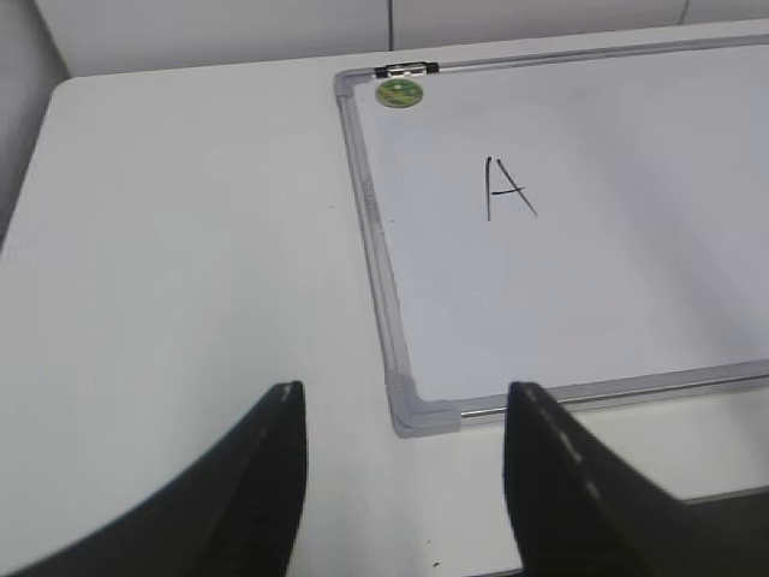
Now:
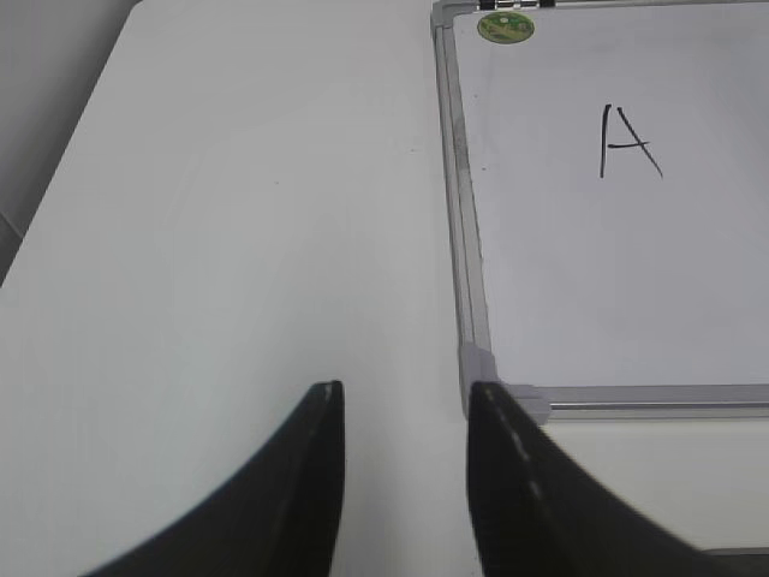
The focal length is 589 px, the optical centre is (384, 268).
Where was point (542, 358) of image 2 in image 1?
[452, 377]
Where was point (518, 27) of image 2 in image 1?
[410, 92]
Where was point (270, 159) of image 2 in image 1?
[205, 227]
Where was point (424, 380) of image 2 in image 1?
[359, 407]
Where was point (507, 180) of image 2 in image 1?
[412, 229]
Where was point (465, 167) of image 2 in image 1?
[376, 221]
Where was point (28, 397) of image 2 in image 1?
[7, 468]
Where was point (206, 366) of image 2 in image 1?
[168, 419]
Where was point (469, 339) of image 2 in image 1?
[392, 367]
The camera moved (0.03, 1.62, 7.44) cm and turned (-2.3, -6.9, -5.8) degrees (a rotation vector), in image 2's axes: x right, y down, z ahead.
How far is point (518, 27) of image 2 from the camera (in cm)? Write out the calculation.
Match in image 1: (410, 92)
Lens distortion: small
With the camera's turn undone = (410, 92) rotated by (2.3, 6.9, 5.8) degrees = (502, 70)
Parallax in y = 70 − 27 = 43 px
Pixels from centre = 70 − 268 = -198 px
Depth = (focal length × move down − pixels from centre × move ahead) / parallax = (589 × 1.62 − (-198) × 7.44) / 43 = (954.18 − (-1473.12)) / 43 = 2427.3 / 43 = 56.4 cm
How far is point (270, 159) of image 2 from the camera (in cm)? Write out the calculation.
Match in image 1: (205, 227)
Lens distortion: small
With the camera's turn undone = (205, 227) rotated by (2.3, 6.9, 5.8) degrees = (285, 191)
Parallax in y = 191 − 159 = 32 px
Pixels from centre = 191 − 268 = -77 px
Depth = (focal length × move down − pixels from centre × move ahead) / parallax = (589 × 1.62 − (-77) × 7.44) / 32 = (954.18 − (-572.88)) / 32 = 1527.06 / 32 = 47.7 cm
